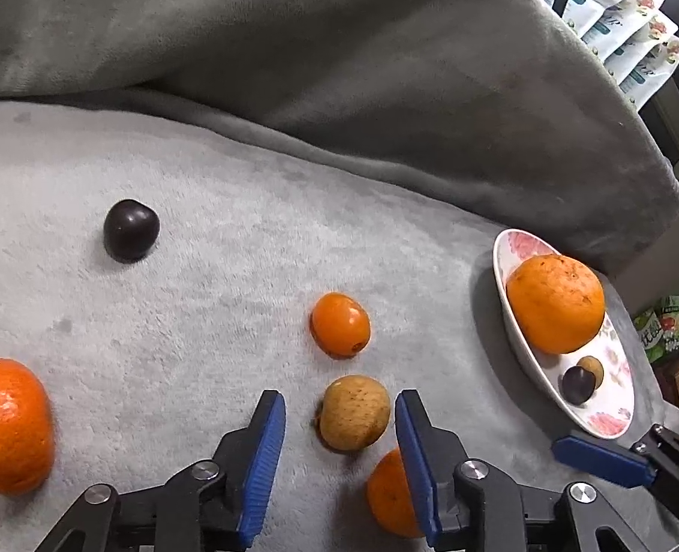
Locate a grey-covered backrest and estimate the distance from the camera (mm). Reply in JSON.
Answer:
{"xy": [258, 27], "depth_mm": 174}

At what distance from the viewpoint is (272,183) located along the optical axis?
21.1 cm

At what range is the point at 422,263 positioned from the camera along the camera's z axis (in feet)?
0.758

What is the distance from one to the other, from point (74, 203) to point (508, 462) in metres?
0.254

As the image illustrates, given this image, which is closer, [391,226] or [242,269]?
[242,269]

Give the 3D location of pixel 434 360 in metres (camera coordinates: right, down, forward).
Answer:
(0.049, 0.044, 0.184)

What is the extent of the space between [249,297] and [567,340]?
193 millimetres

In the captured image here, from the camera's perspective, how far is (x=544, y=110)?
0.244 metres

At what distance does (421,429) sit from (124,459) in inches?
3.71

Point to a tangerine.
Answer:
(3,426)

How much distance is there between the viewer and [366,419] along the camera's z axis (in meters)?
0.124

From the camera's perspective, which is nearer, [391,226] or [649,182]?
[391,226]

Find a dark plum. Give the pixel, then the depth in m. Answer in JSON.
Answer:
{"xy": [131, 228], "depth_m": 0.131}

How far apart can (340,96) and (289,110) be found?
37mm

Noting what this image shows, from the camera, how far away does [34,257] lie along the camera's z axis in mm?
115

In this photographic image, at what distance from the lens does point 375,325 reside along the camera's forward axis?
7.10 inches

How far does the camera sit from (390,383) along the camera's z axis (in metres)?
0.163

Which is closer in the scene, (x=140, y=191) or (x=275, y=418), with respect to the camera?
(x=275, y=418)

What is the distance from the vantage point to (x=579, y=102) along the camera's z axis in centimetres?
24.0

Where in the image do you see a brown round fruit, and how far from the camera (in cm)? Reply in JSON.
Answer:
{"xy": [356, 411], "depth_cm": 12.4}

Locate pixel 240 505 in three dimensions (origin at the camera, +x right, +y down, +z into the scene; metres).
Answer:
(-0.022, 0.049, 0.067)
